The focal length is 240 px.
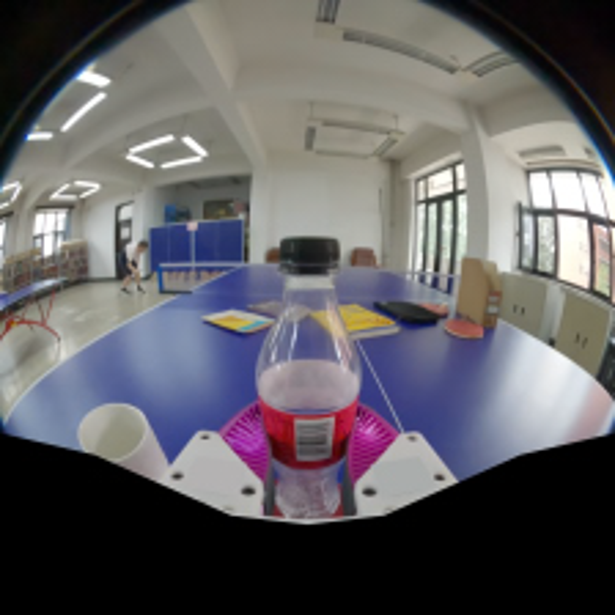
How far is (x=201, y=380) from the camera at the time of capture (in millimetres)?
402

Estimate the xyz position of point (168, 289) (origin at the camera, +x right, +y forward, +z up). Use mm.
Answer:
(-743, 1128, 91)

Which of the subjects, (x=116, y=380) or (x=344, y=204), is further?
(x=344, y=204)

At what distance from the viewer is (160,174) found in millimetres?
5431

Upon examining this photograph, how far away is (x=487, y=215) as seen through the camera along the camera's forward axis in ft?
7.564

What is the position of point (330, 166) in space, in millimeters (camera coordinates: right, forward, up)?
(615, 5649, 3775)

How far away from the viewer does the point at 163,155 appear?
457.7cm

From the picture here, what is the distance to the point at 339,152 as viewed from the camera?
4.663 metres

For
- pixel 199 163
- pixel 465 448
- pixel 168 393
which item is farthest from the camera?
pixel 199 163

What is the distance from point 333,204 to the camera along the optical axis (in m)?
5.957

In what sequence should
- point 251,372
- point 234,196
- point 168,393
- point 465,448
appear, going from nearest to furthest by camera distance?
point 465,448, point 168,393, point 251,372, point 234,196

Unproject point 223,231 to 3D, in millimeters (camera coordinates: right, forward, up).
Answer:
(-2202, 5813, 1953)

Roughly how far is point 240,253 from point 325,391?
20.694 ft

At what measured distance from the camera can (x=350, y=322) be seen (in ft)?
2.377

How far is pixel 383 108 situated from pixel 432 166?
79.86 inches

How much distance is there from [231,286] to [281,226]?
5107 millimetres

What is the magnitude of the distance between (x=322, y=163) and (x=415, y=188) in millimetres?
2550

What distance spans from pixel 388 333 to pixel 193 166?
23.877 feet

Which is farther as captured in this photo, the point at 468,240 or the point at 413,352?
the point at 468,240

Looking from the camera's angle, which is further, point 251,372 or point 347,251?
point 347,251

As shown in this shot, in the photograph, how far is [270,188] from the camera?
18.889 ft

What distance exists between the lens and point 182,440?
0.248 m

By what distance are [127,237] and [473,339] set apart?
9058 millimetres
